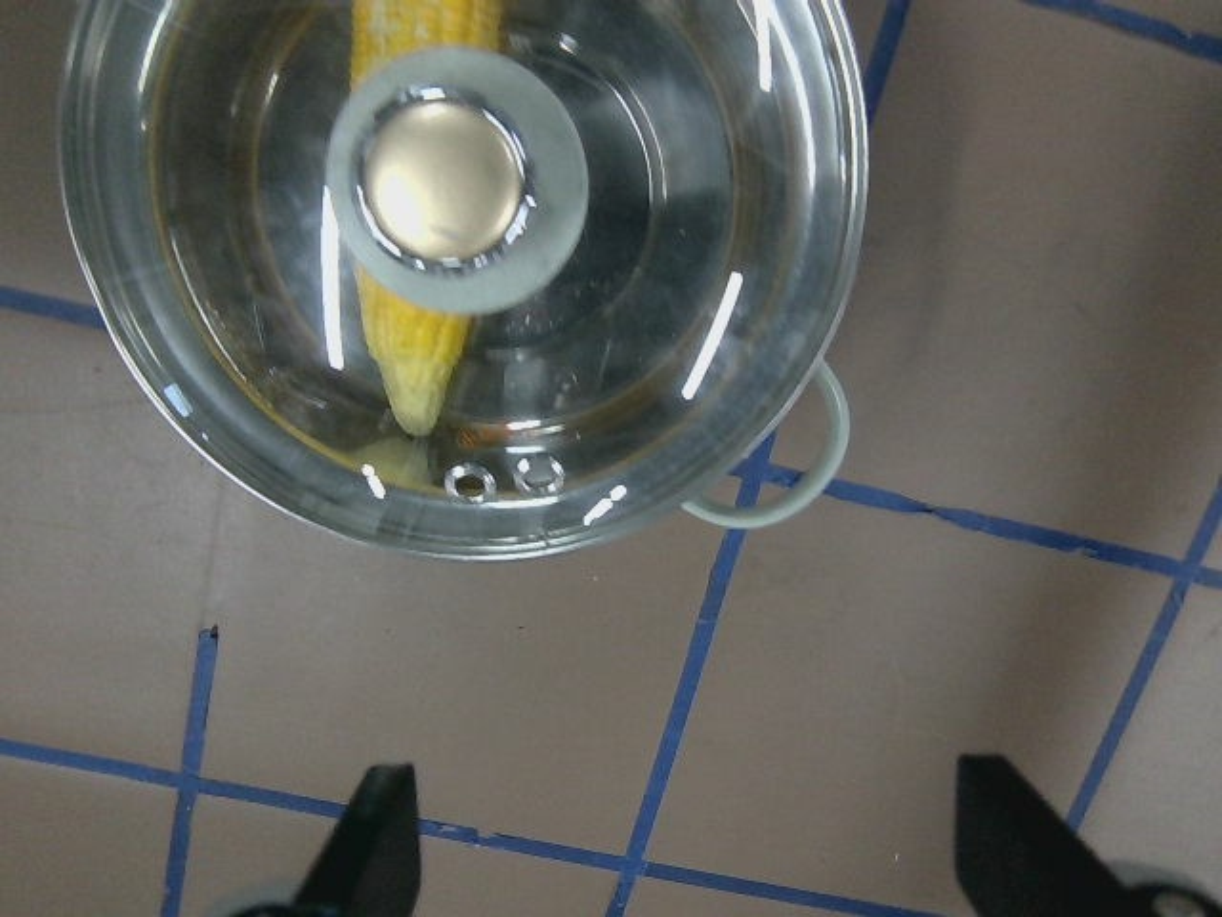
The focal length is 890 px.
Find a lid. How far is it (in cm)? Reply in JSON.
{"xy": [631, 251], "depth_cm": 37.6}
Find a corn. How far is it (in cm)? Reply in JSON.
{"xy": [419, 346], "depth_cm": 31.3}
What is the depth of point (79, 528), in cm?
44.8
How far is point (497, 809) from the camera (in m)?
0.49
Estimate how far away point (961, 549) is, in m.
0.47
